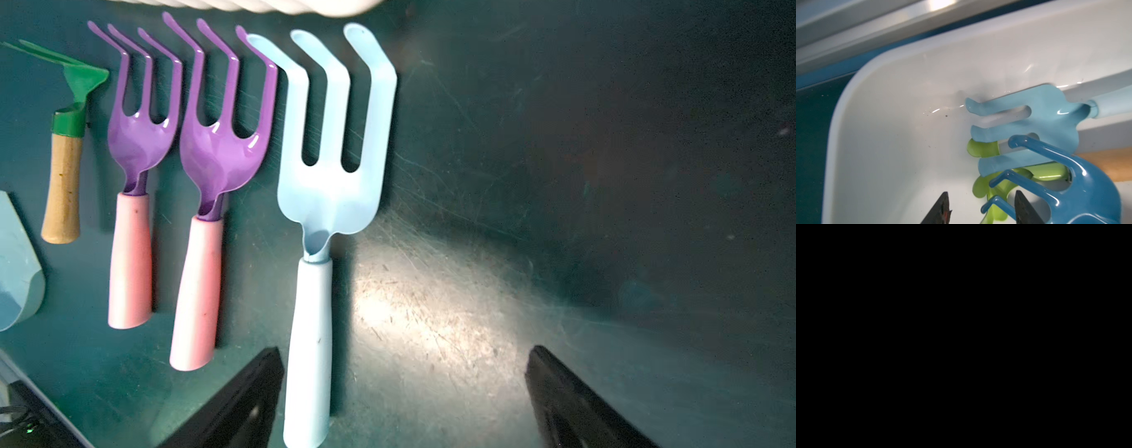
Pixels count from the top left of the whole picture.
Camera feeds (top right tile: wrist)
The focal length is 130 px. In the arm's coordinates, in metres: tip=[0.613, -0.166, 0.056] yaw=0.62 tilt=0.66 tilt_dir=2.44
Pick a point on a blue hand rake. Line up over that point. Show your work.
Blue hand rake: pixel (1081, 194)
Spot straight below the gripper: (988, 176)
Offset right in the image: about 0.069 m
Offset up in the image: about -0.004 m
Image right, in the arm's axes = (cos(yaw), sin(yaw)) = (cos(0.62), sin(0.62)) = (0.814, 0.581)
Image up, in the arm's axes = (-sin(yaw), cos(yaw)) = (-0.581, 0.814)
Move = offset right * image right + offset up * image up = 0.069 * (0.814, 0.581) + (-0.004) * (-0.581, 0.814) = (0.058, 0.037) m
New position = tip + move = (0.613, -0.166) + (0.058, 0.037) = (0.671, -0.129) m
Length of the move = sqrt(0.058^2 + 0.037^2) = 0.069 m
Lined up before the move (within 0.02 m)? 0.069 >= 0.02, so no
